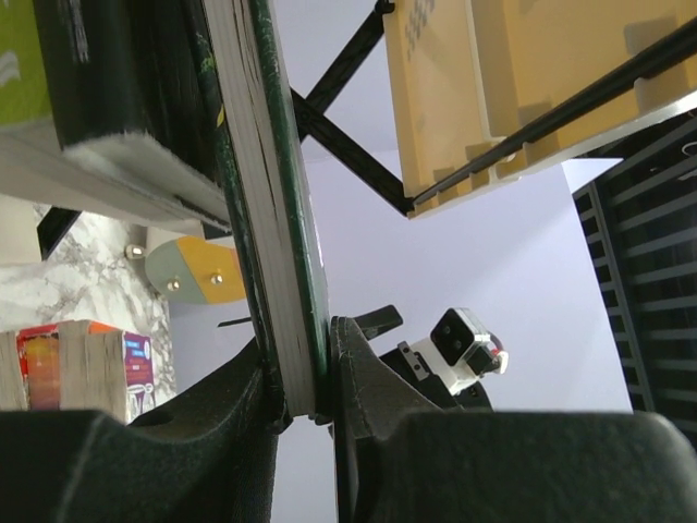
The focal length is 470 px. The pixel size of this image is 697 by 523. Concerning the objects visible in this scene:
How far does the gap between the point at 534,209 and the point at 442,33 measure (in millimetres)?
790

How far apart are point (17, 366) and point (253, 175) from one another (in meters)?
0.45

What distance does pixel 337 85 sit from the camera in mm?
517

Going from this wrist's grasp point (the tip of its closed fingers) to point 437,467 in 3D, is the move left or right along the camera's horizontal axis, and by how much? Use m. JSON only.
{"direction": "right", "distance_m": 0.019}

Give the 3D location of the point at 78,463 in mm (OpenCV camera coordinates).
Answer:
(-18, 14, 31)

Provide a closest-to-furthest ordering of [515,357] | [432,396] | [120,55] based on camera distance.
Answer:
[120,55]
[432,396]
[515,357]

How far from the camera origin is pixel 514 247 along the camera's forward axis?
1075 millimetres

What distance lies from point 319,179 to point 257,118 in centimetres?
103.9

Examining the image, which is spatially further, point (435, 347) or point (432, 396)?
point (435, 347)

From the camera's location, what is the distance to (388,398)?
0.272ft

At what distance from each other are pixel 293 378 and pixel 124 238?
786 millimetres

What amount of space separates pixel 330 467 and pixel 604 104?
93.3 cm

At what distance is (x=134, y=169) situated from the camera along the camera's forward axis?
0.328 ft

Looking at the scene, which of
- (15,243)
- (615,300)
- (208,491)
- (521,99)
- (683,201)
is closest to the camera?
(208,491)

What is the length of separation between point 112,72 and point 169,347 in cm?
94.6

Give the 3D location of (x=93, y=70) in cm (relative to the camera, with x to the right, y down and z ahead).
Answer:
(-4.3, -3.2, 7.8)

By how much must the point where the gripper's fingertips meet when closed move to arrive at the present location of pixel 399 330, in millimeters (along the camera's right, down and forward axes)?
(122, 130, 883)

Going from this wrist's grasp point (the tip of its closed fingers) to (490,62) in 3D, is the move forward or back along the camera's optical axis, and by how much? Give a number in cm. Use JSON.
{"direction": "forward", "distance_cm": 12.7}

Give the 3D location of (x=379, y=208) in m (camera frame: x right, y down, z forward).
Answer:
(0.070, -0.122, 1.101)

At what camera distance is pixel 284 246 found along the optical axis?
0.322ft

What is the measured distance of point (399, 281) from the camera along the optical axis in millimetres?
1060

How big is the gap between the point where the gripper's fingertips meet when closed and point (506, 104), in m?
0.19

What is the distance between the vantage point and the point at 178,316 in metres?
1.01

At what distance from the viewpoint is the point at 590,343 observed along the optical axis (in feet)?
3.37

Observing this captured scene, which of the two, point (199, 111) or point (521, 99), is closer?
point (199, 111)

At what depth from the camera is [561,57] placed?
0.22 meters

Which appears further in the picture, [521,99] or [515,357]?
[515,357]
